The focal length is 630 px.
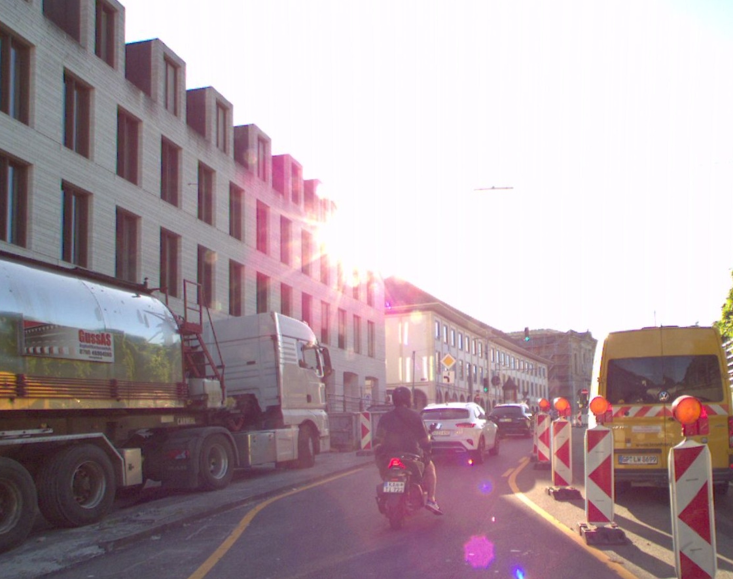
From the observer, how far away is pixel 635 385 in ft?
37.6

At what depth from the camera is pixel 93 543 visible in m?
6.78

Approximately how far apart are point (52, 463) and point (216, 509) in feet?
7.69

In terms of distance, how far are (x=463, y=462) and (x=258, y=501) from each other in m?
6.75

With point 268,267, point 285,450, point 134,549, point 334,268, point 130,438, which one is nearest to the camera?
point 134,549

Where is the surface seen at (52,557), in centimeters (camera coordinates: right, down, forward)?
(-320, 271, 649)

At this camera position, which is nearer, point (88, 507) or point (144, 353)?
point (88, 507)

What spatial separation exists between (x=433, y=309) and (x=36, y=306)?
174ft

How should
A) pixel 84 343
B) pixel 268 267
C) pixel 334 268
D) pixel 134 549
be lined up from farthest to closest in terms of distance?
1. pixel 334 268
2. pixel 268 267
3. pixel 84 343
4. pixel 134 549

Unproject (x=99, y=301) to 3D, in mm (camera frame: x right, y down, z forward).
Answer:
(-3631, 230, 9235)

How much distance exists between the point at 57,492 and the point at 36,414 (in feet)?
4.27

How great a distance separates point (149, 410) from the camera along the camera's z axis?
34.7ft

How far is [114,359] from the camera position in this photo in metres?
9.10

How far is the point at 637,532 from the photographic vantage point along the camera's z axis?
6454 mm

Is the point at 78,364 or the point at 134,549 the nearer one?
the point at 134,549

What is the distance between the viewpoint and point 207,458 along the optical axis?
415 inches

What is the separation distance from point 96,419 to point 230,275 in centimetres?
2172

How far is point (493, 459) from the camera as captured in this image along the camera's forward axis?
15428mm

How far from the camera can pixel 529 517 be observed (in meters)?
7.54

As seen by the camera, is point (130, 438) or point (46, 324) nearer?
point (46, 324)

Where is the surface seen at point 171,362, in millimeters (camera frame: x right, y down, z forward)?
(-3062, 1186, 10442)

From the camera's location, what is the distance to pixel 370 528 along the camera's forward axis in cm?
713

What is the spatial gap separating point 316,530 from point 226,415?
5.32 m
